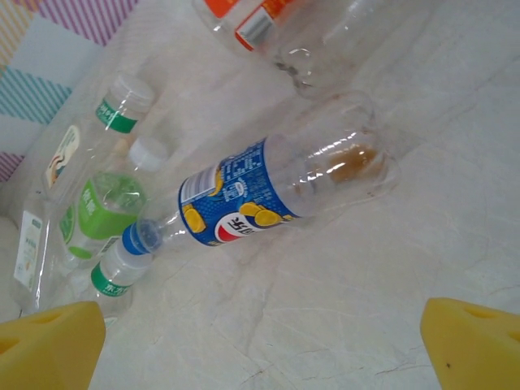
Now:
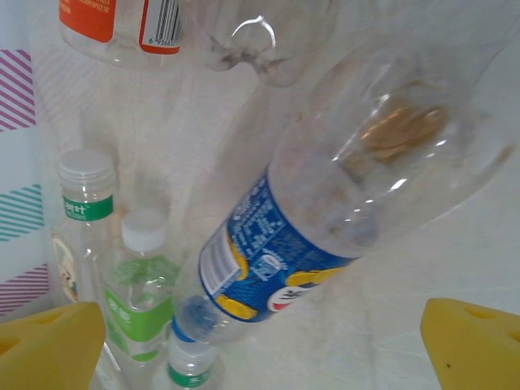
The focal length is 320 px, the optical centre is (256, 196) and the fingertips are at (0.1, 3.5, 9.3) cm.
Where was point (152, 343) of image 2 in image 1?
[93, 244]
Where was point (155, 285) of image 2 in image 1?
[128, 199]
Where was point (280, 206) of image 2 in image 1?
[264, 154]
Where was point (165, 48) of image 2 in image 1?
[246, 43]
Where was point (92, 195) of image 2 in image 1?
[123, 110]
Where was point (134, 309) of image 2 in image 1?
[103, 205]
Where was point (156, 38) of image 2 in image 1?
[246, 34]
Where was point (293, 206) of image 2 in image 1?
[272, 157]
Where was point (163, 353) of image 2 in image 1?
[95, 260]
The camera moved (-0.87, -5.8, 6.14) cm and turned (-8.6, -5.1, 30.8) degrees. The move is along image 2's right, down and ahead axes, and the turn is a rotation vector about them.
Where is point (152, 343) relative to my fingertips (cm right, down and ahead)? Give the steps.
In image 1: (93, 244)
Lens distortion: small
With the camera's turn undone = (93, 244) rotated by (8.6, 5.1, -30.8) degrees = (162, 261)
Parallax in y = 261 - 343 = -82 px
Pixels from centre = 261 - 196 = 65 px
Depth = (focal length · move down - pixels from centre · move ahead) / parallax = (320 · (-5.8) - 65 · 6.14) / (-82) = (-1856 - 399.1) / (-82) = -2255.1 / (-82) = 27.5 cm
Right of the camera = (x - centre x) · depth / focal length = (152 - 256) · 27.5 / 320 = -8.9 cm
Down from the camera = (y - centre y) · depth / focal length = (343 - 196) · 27.5 / 320 = 12.6 cm
Offset = (right, down, depth) - fingertips = (-8.9, 12.6, 27.5) - (0.1, 3.5, 9.3) = (-9.0, 9.1, 18.2) cm
Between the fingers? no
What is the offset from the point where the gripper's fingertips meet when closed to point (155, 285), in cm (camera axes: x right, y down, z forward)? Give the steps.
In image 1: (128, 199)
Lens distortion: small
With the camera's turn undone = (128, 199) rotated by (8.6, 5.1, -30.8) degrees = (166, 209)
Parallax in y = 209 - 285 = -76 px
Pixels from centre = 209 - 196 = 13 px
Depth = (focal length · move down - pixels from centre · move ahead) / parallax = (320 · (-5.8) - 13 · 6.14) / (-76) = (-1856 - 79.82) / (-76) = -1935.82 / (-76) = 25.5 cm
Right of the camera = (x - centre x) · depth / focal length = (155 - 256) · 25.5 / 320 = -8.0 cm
Down from the camera = (y - centre y) · depth / focal length = (285 - 196) · 25.5 / 320 = 7.1 cm
Offset = (right, down, depth) - fingertips = (-8.0, 7.1, 25.5) - (0.1, 3.5, 9.3) = (-8.1, 3.6, 16.2) cm
Between the fingers? no
